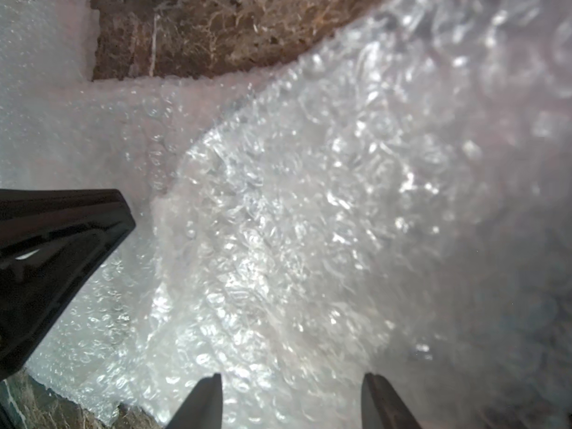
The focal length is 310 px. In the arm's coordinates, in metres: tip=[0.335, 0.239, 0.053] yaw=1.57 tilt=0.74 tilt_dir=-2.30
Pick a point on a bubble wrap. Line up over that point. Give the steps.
Bubble wrap: at (500, 89)
Spot straight below the gripper: (337, 353)
Error right in the picture ≈ 0.053 m
Error up in the picture ≈ 0.086 m
Picture right, in the arm's axes = (cos(yaw), sin(yaw)) = (cos(1.57), sin(1.57)) = (0.001, 1.000)
Picture up, in the arm's axes = (-sin(yaw), cos(yaw)) = (-1.000, 0.001)
Move = error right × picture right + error up × picture up = 0.053 × (0.001, 1.000) + 0.086 × (-1.000, 0.001) = (-0.086, 0.053) m
Target = tip + move = (0.335, 0.239) + (-0.086, 0.053) = (0.249, 0.292) m
Distance to move = √((-0.086)² + 0.053²) = 0.101 m
Lined up already (within 0.02 m)? 0.101 ≥ 0.02, so no
